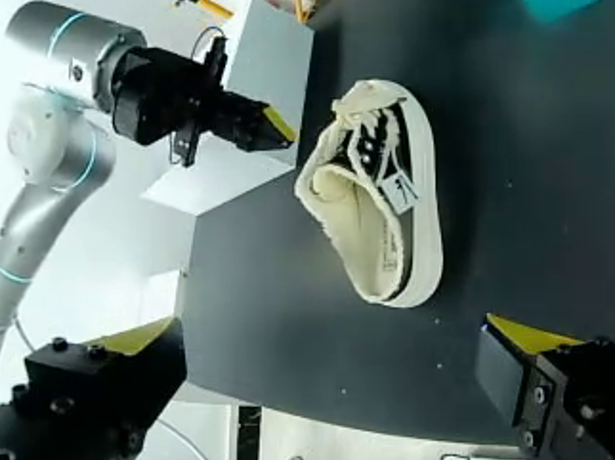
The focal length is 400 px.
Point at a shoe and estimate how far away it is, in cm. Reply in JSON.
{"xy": [379, 188], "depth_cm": 34.4}
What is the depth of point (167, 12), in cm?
194.4
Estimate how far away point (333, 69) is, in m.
0.62
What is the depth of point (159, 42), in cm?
187.8
